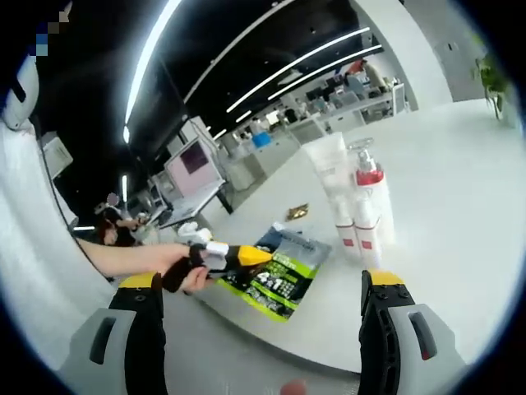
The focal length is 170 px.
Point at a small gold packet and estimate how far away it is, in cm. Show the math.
Location: (297, 211)
Opposite edges: (286, 216), (308, 209)
Span in the image = sqrt((308 - 286)^2 + (216 - 209)^2) = 23 px
True span ≈ 6.5 cm
Depth = focal length * true span / span in the image = 170 * 6.5 / 23 = 48.0 cm
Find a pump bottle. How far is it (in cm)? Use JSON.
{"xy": [375, 202], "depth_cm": 18.3}
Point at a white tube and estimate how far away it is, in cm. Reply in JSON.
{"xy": [333, 185], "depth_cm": 23.0}
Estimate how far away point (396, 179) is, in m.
0.33
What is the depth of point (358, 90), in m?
2.90
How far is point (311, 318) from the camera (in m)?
0.19
